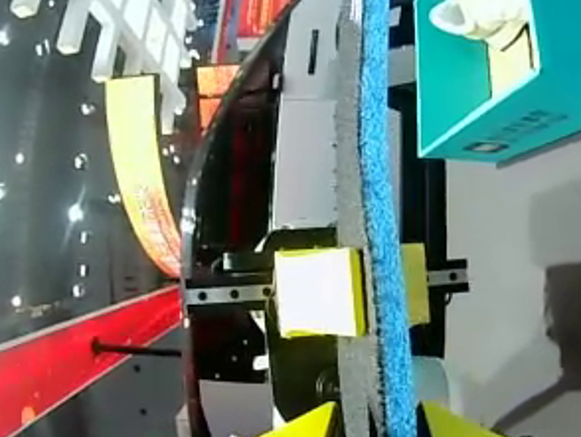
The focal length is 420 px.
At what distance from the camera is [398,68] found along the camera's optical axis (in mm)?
744

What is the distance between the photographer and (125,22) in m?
6.833

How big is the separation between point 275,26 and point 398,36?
83.8 cm

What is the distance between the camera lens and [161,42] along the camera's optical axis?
7206mm

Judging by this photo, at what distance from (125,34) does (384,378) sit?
27.277 ft

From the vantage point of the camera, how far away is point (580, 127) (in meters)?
0.383

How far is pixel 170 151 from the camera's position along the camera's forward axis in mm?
6864

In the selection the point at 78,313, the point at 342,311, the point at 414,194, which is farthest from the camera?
the point at 78,313

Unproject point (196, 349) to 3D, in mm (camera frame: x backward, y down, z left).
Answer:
(-2639, 839, 645)

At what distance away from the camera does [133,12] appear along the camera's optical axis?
6.928 meters

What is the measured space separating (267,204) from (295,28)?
120.9 cm

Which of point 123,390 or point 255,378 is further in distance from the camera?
point 123,390

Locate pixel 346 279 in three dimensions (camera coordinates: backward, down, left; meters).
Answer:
(-0.101, 0.015, -0.014)

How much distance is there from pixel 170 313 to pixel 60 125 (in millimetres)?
3885

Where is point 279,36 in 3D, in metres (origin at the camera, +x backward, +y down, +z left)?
(-2.679, -1.235, 0.116)

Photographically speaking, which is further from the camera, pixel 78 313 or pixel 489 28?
pixel 78 313

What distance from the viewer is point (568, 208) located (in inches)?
17.10

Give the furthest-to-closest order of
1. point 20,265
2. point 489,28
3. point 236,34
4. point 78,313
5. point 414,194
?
point 236,34
point 78,313
point 20,265
point 414,194
point 489,28

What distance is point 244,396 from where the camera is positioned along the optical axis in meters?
2.533

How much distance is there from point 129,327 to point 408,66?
7255mm

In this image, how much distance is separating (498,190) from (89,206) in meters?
6.986

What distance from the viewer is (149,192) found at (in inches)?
268.10

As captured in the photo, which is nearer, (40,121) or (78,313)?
(40,121)
